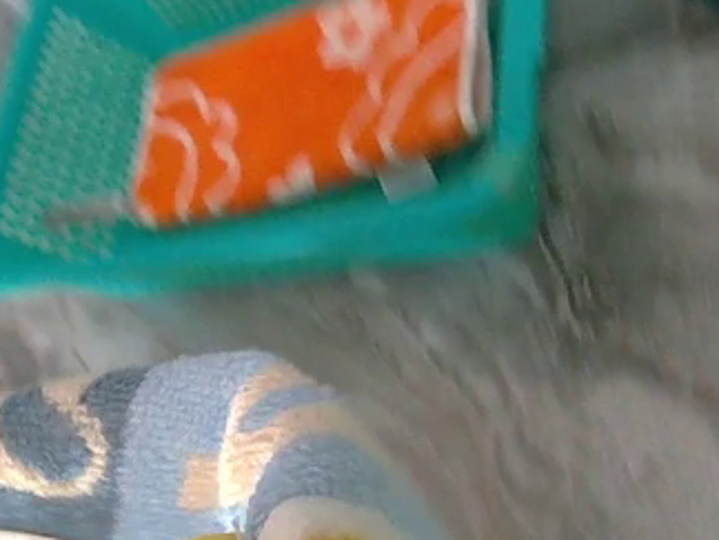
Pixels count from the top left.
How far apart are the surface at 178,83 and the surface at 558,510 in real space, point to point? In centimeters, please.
Somewhere around 36.2 centimeters.

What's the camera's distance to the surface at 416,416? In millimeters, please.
The depth is 419 millimeters.

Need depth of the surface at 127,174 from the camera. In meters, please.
The surface at 127,174 sits about 0.579 meters away.

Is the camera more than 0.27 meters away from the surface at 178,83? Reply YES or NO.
YES.

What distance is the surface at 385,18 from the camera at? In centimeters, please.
Depth: 48.6 centimeters.

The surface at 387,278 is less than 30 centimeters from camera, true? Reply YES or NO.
NO.

